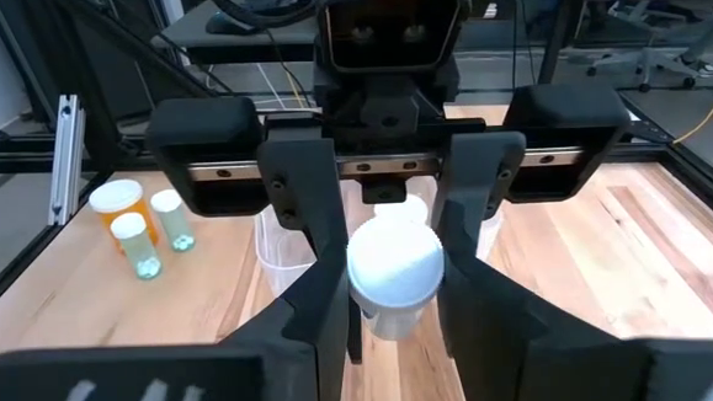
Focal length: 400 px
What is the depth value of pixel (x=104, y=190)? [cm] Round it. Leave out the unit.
38
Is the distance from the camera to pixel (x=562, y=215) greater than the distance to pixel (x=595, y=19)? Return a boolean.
False
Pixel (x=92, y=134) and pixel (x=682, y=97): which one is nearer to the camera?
pixel (x=92, y=134)
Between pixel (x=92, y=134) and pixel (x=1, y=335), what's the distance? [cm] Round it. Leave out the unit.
25
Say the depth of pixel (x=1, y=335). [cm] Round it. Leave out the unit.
33
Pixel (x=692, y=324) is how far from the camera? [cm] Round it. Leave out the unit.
32
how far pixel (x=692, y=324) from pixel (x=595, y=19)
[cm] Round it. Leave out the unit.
347
